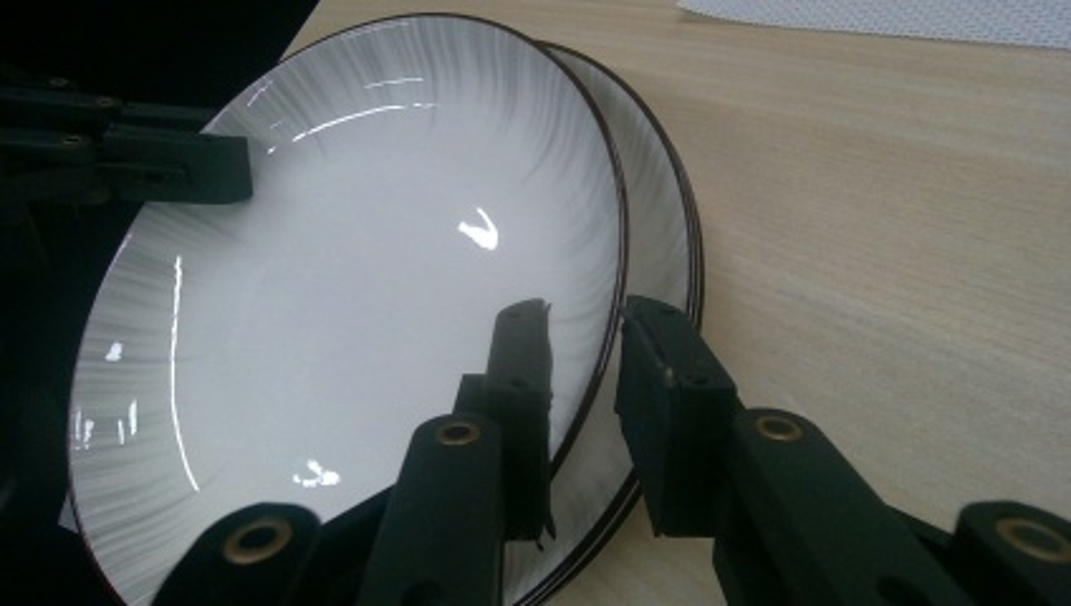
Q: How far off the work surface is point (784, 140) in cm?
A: 0.0 cm
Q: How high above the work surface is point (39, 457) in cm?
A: 3.3 cm
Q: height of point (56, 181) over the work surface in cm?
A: 9.4 cm
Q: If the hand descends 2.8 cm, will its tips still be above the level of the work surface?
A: yes
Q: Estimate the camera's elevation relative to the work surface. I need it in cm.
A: 14.8 cm
